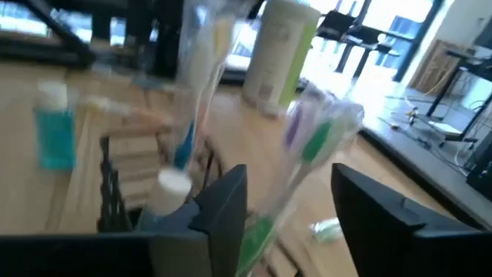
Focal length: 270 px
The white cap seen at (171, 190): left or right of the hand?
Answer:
left
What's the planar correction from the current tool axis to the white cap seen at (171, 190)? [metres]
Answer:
left: 0.071 / down: 0.040
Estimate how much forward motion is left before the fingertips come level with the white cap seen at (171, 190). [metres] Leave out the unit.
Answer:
0.046
